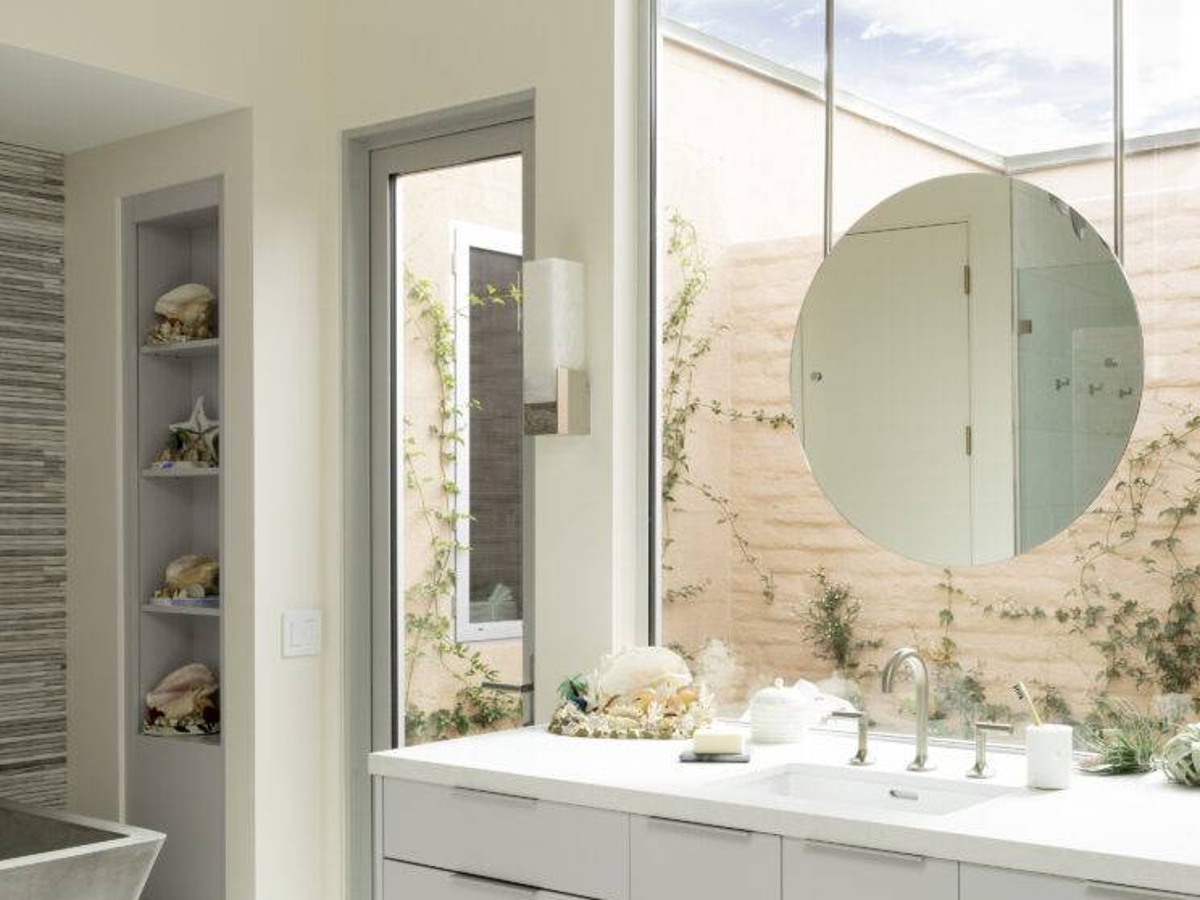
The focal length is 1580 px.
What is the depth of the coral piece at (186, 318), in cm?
431.6
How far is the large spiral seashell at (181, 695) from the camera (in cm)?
430.9
